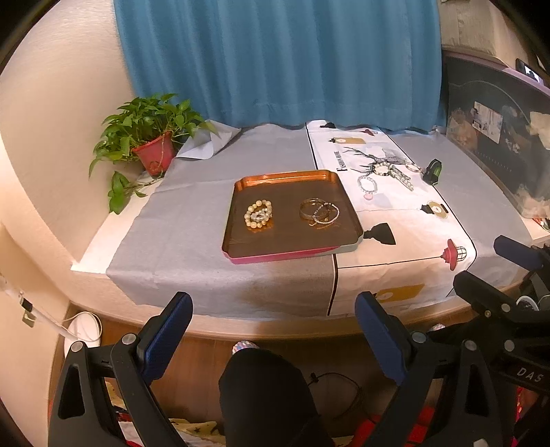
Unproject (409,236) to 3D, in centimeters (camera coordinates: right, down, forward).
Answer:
(25.6, 0.6, 33.9)

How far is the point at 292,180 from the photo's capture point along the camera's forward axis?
1.667 ft

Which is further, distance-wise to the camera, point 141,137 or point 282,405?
point 141,137

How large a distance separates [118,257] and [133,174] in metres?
0.43

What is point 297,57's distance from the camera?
552 mm

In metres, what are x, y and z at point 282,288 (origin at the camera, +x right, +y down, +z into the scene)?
(0.014, 0.090, 0.339)

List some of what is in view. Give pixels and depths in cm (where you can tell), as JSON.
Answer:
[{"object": "pearl bead bracelet", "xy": [259, 213]}, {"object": "copper tray", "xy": [241, 254], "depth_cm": 36.8}, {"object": "potted plant", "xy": [151, 144], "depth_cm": 55.0}, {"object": "dark box", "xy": [498, 144]}]

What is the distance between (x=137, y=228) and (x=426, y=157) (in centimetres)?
90.7

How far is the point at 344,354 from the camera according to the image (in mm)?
652

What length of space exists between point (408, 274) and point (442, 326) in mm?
549

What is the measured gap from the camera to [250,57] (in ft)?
1.88

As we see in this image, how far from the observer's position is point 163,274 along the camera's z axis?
36.0 centimetres

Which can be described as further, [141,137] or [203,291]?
[141,137]

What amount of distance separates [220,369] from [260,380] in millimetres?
565

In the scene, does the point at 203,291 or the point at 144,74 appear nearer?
the point at 203,291

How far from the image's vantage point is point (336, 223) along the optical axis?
38.9 centimetres

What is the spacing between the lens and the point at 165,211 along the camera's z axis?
1.634 feet

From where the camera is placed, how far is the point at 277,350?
699 mm
